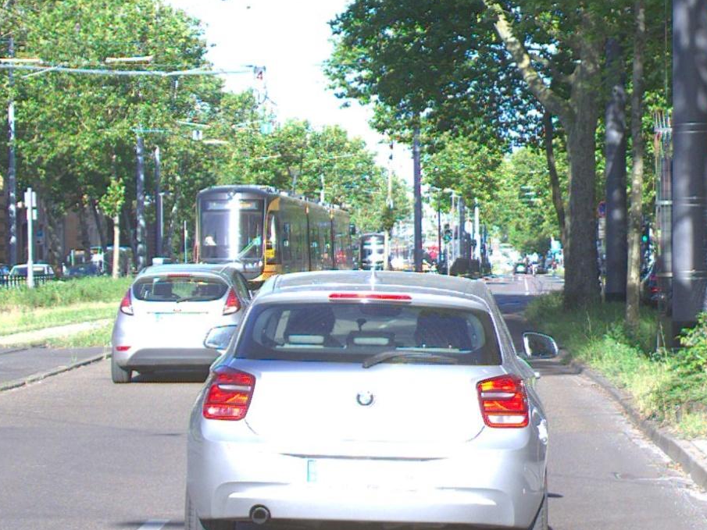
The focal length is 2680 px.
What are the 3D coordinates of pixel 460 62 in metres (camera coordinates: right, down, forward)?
(3.16, -5.96, 79.04)

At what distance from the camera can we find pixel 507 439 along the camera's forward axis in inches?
473

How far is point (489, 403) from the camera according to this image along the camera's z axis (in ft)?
39.6

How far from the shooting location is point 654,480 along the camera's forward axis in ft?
58.9

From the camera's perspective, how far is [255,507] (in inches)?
479

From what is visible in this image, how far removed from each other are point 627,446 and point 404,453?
936cm

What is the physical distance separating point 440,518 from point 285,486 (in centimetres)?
71

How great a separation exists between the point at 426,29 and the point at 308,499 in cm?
6570

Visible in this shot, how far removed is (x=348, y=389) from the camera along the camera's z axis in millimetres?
12069

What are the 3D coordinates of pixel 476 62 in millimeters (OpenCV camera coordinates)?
(3591, -5862, 77655)

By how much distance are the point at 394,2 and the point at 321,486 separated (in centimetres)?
6380

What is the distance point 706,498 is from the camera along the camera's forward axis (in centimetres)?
1657

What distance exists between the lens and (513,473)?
39.3 feet

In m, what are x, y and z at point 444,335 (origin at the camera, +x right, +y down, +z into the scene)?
(0.42, 0.32, 12.35)

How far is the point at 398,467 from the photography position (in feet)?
39.3

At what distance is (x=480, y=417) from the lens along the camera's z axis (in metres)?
12.1
